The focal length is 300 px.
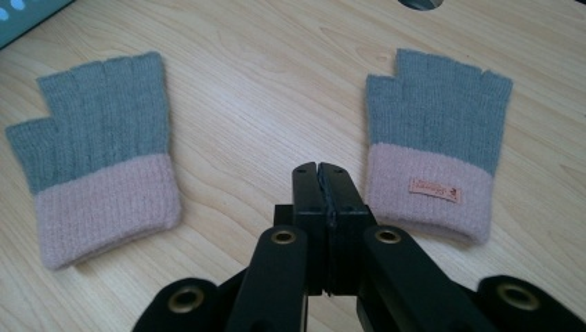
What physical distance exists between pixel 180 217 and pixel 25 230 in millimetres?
98

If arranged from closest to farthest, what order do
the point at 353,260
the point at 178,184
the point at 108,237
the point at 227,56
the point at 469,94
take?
1. the point at 353,260
2. the point at 108,237
3. the point at 178,184
4. the point at 469,94
5. the point at 227,56

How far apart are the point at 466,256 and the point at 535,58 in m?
0.20

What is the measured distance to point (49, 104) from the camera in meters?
0.22

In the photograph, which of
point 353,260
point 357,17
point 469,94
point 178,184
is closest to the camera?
point 353,260

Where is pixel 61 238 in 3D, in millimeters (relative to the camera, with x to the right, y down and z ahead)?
(-137, 43, 177)

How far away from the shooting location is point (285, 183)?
0.21 metres

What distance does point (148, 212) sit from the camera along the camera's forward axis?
0.591 ft

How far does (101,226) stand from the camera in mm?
179

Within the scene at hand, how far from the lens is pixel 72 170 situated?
7.70 inches

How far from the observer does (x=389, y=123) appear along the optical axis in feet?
0.71

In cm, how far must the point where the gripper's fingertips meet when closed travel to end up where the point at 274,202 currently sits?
9.5

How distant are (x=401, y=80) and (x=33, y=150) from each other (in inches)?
10.58

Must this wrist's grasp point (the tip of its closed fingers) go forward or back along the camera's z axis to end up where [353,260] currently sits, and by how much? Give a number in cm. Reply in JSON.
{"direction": "back", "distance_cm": 3.8}

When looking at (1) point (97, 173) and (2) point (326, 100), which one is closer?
(1) point (97, 173)

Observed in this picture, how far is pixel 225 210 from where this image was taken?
20.0cm

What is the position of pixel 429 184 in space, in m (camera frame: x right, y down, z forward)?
(0.087, 0.012, 0.192)

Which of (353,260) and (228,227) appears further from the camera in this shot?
(228,227)

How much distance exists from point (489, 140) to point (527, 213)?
0.182 feet

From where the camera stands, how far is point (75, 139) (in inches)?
8.19

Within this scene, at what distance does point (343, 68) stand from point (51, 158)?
22.5 centimetres

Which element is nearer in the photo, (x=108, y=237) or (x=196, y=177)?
(x=108, y=237)

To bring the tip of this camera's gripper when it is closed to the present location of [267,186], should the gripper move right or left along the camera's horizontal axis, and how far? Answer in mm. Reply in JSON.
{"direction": "left", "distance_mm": 26}

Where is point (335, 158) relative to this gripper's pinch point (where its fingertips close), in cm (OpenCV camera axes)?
(2.2, -1.2, 10.6)

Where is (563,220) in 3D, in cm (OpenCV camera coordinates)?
(18.3, 3.7, 20.2)

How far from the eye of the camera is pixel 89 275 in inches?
7.10

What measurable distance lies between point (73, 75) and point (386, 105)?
243 mm
